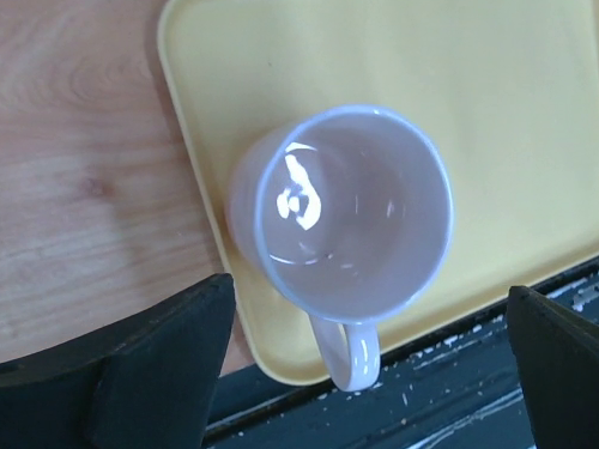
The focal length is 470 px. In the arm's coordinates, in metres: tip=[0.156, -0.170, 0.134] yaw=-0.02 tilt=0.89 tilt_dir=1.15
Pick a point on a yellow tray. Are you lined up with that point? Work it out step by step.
Yellow tray: pixel (484, 46)
Where the gripper would land if lowered straight down: (278, 250)
Gap right in the picture ~ 0.136 m
Gap up in the picture ~ 0.131 m
Picture right, in the arm's axes = (cos(yaw), sin(yaw)) = (cos(-0.02), sin(-0.02)) = (1.000, -0.020)
Picture up, in the arm's axes = (-sin(yaw), cos(yaw)) = (0.020, 1.000)
Move = gap right * picture right + gap up * picture up = 0.136 * (1.000, -0.020) + 0.131 * (0.020, 1.000) = (0.139, 0.128) m
New position = tip + move = (0.156, -0.170) + (0.139, 0.128) = (0.295, -0.042) m
Length of the move = sqrt(0.139**2 + 0.128**2) = 0.189 m
Lined up (within 0.02 m)? 0.189 >= 0.02, so no
